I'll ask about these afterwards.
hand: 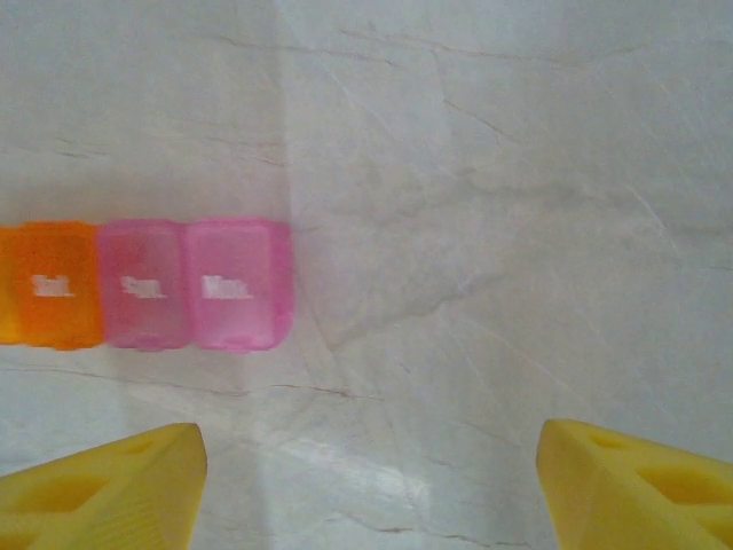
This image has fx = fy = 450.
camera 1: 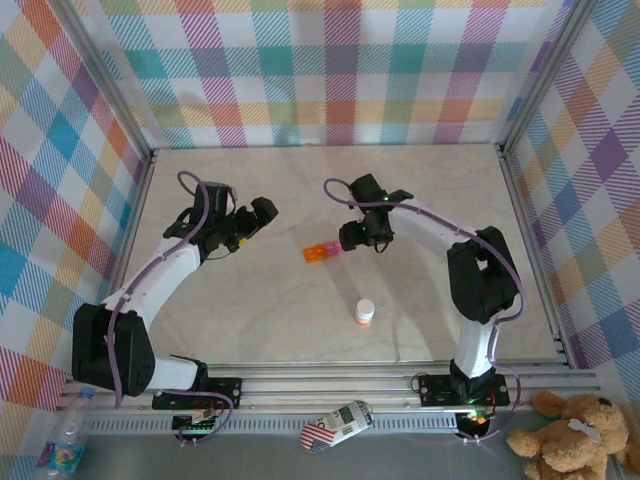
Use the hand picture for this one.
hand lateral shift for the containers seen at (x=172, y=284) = Left 2.3 in
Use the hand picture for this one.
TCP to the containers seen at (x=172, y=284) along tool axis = 2.0 in
